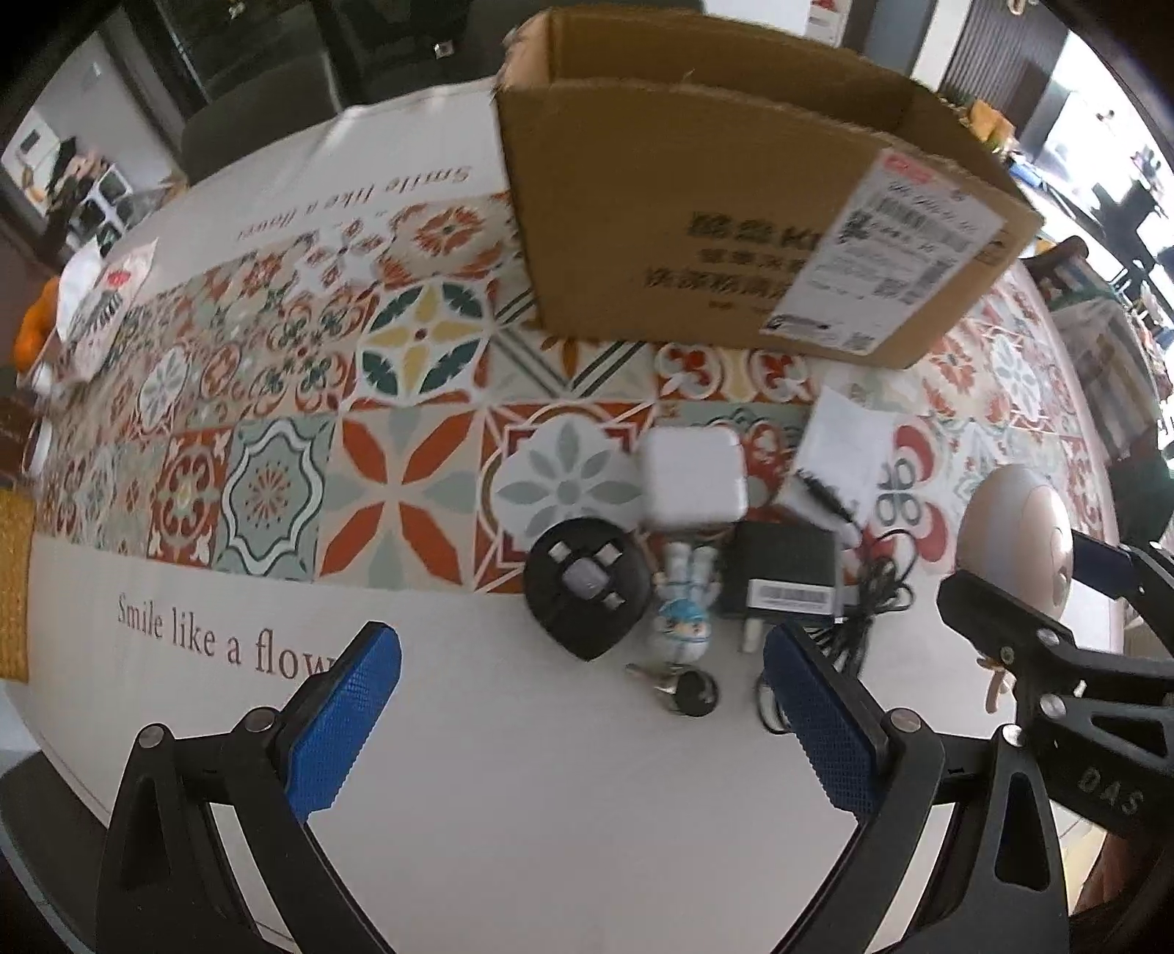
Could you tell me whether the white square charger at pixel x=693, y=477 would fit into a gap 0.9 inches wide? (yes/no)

No.

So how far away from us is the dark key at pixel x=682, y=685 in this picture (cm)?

18.3 centimetres.

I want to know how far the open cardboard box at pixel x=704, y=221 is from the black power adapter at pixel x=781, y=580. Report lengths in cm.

14.7 centimetres.

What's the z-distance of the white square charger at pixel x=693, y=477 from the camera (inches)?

7.4 inches.

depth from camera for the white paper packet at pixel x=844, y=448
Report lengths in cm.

19.9 centimetres.

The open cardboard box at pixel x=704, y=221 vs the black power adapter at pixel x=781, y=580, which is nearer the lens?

The open cardboard box.

